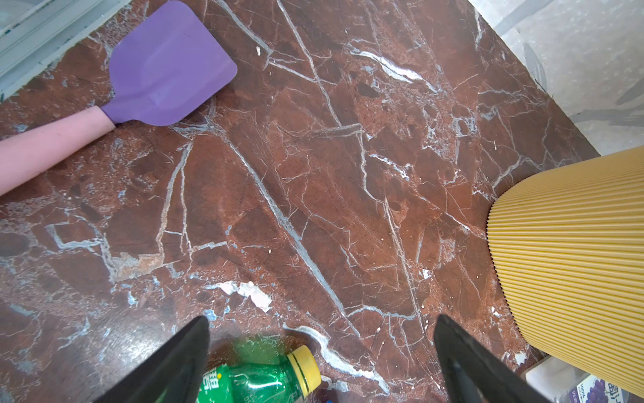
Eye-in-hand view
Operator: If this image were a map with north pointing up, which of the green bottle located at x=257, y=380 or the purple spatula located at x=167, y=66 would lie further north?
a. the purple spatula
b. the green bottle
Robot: a
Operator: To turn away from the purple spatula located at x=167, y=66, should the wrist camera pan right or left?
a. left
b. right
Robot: b
